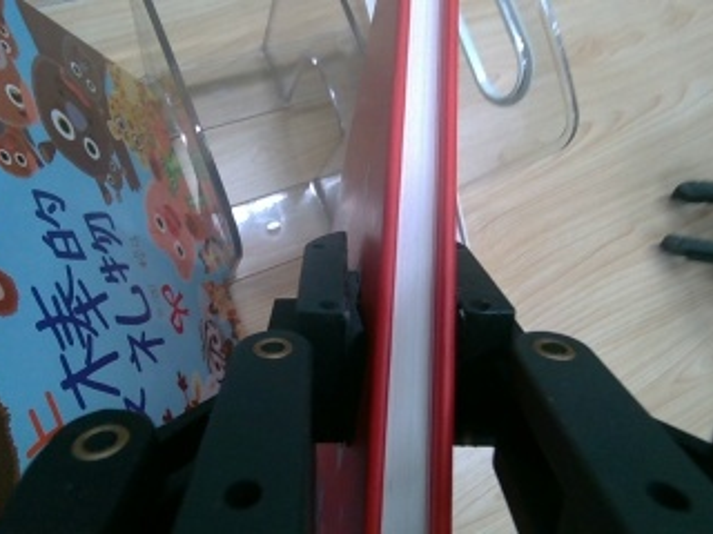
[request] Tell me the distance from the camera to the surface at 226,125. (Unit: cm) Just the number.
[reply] 31.7
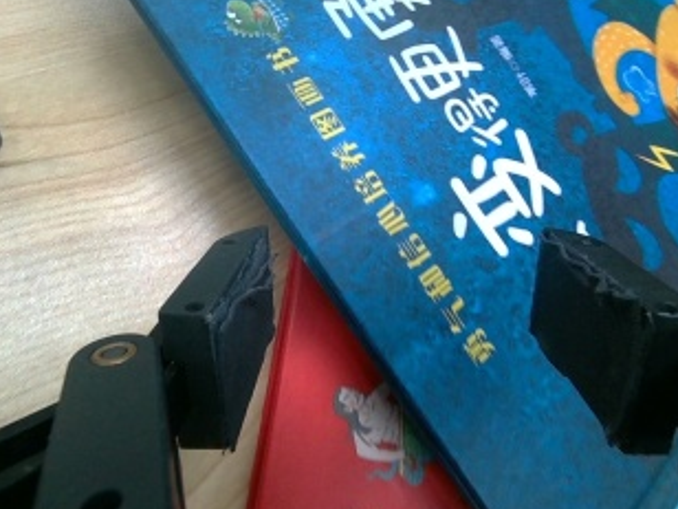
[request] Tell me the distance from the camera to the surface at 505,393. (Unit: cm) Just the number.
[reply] 10.0
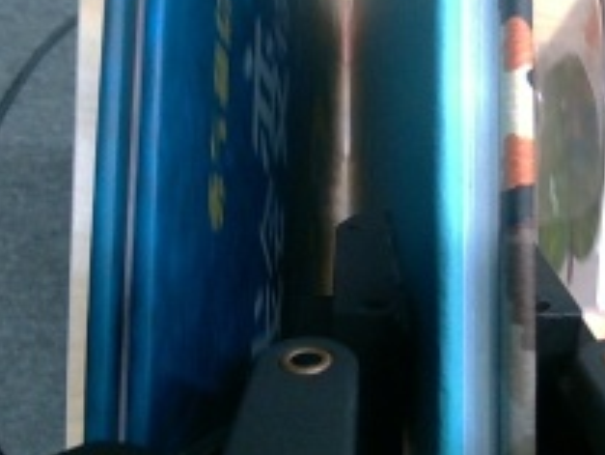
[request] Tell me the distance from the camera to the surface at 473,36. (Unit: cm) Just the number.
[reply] 7.1
